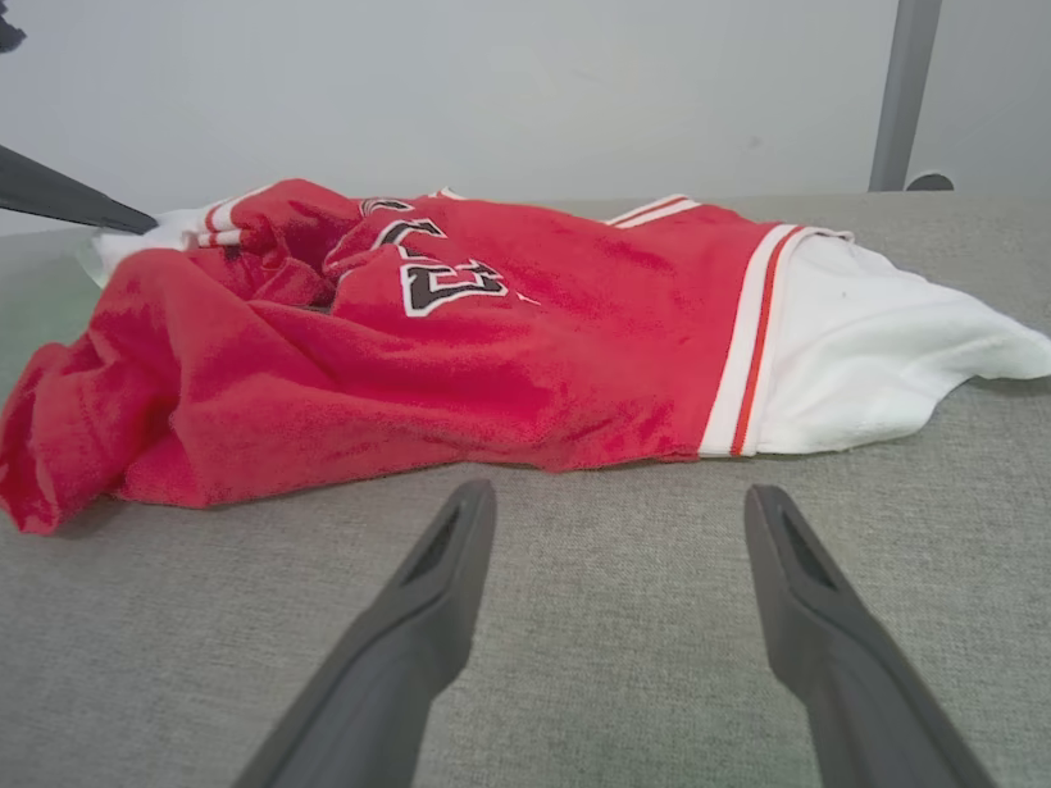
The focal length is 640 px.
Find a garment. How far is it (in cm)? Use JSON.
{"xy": [364, 337], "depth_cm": 21.5}
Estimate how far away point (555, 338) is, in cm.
22.2
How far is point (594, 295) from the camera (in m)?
0.259
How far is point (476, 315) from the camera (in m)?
0.217
